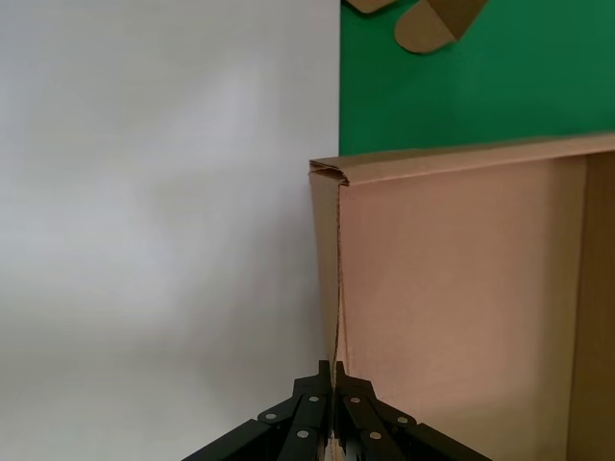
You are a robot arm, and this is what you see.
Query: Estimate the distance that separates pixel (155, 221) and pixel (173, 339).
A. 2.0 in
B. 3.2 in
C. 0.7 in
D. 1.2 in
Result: B
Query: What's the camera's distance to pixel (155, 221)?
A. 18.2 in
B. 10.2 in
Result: B
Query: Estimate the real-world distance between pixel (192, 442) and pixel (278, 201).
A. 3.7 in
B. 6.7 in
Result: B
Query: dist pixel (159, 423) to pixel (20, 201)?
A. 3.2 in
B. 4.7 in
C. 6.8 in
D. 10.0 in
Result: C
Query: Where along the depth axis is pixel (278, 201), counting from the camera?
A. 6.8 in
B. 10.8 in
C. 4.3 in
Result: B
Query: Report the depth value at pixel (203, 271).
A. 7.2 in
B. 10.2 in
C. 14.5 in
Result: B
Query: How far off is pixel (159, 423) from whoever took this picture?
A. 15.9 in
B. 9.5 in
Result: B
